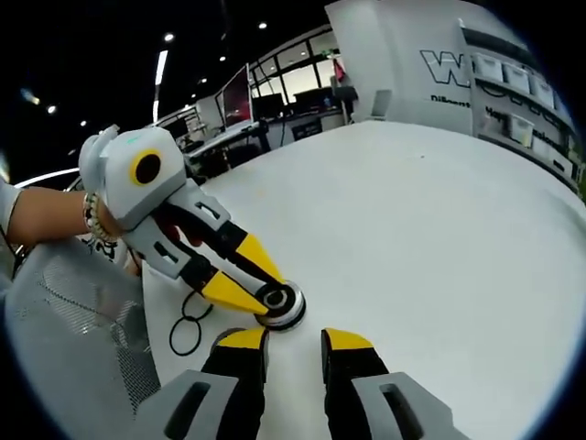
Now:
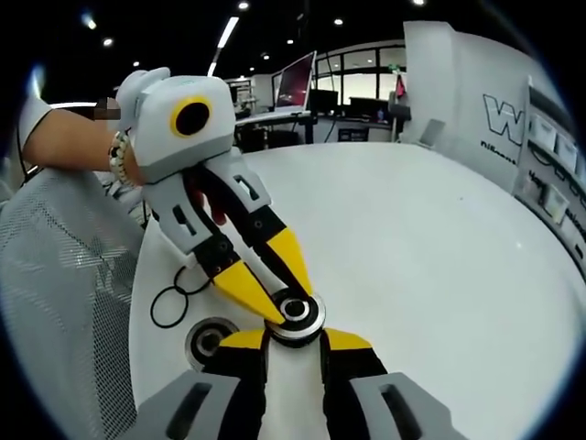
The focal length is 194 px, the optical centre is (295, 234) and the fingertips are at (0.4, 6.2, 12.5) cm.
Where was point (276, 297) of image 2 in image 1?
[258, 294]
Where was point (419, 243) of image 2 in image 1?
[388, 211]
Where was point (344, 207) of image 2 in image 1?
[310, 201]
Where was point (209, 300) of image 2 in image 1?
[216, 318]
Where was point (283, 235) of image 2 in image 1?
[247, 240]
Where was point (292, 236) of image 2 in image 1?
[255, 239]
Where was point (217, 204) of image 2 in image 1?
[189, 231]
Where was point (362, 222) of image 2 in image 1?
[329, 209]
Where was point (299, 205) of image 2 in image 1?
[270, 212]
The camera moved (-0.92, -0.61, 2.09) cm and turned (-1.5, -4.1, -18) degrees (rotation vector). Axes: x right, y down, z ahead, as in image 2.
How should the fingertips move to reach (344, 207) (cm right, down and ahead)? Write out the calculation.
Match in image 1: (310, 201)
Lens distortion: small
Corrected for the turn = (310, 201) rotated by (1.5, 4.1, 18) degrees = (334, 204)
Parallax in x = 334 - 344 = -10 px
Pixels from centre = 334 - 295 = 39 px
Depth = (focal length * move right - pixels from centre * move ahead) / parallax = (194 * (-0.92) - 39 * 2.09) / (-10) = (-178.48 - 81.51) / (-10) = -259.99 / (-10) = 26.0 cm
Right of the camera ~ 6.9 cm
Down from the camera ~ -3.8 cm
Offset = (right, down, depth) - fingertips = (6.9, -3.8, 26.0) - (0.4, 6.2, 12.5) = (6.5, -10.0, 13.5) cm
Would closing now pinch that exact spot? no
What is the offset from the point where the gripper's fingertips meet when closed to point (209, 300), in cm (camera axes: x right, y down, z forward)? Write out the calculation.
Match in image 1: (216, 318)
Lens distortion: large, but it has little effect on this depth
Corrected for the turn = (216, 318) rotated by (1.5, 4.1, 18) degrees = (212, 285)
Parallax in y = 285 - 300 = -15 px
Pixels from centre = 285 - 234 = 51 px
Depth = (focal length * move down - pixels from centre * move ahead) / parallax = (194 * (-0.61) - 51 * 2.09) / (-15) = (-118.34 - 106.59) / (-15) = -224.93 / (-15) = 15.0 cm
Right of the camera ~ -7.4 cm
Down from the camera ~ 5.7 cm
Offset = (right, down, depth) - fingertips = (-7.4, 5.7, 15.0) - (0.4, 6.2, 12.5) = (-7.8, -0.5, 2.5) cm
Would closing now pinch that exact spot? no
